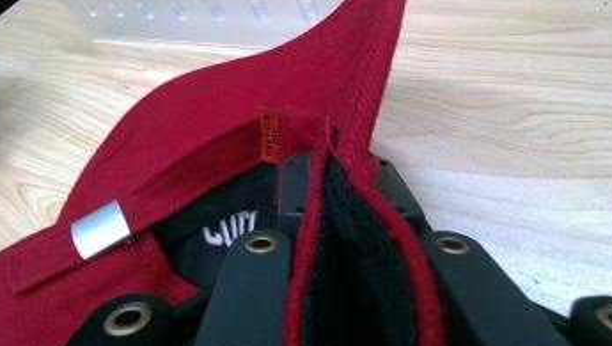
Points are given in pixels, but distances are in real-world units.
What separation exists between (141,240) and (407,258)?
0.498 ft

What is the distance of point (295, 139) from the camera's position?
0.552ft

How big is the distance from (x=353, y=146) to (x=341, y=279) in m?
0.035

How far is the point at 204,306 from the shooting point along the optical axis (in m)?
0.069

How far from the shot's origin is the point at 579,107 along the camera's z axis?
194 millimetres

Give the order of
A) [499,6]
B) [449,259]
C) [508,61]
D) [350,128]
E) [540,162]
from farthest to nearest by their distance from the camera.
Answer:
[499,6] → [508,61] → [540,162] → [350,128] → [449,259]

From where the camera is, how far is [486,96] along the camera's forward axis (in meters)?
0.212

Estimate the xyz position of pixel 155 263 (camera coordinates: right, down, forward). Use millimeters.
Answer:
(-72, 43, 183)

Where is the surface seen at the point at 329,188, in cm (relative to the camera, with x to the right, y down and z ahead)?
(0.6, 0.4, 9.3)

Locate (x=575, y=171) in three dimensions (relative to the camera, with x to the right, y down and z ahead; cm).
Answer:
(12.3, -0.1, 17.6)

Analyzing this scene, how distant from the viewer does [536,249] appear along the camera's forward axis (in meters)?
0.162

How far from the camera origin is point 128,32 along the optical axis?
1.137ft

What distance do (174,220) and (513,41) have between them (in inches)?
8.58

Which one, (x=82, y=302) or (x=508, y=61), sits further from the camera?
(x=508, y=61)

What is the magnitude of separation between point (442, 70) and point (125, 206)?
0.193 m

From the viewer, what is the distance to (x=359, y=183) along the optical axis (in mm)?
88

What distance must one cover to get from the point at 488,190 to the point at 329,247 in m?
0.131

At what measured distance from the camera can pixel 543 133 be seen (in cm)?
19.1

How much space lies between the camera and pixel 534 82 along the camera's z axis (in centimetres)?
20.9

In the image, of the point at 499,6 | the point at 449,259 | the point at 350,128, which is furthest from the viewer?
the point at 499,6

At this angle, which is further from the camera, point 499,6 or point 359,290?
point 499,6

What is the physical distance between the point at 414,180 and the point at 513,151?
0.050 metres

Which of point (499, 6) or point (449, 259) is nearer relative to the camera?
point (449, 259)
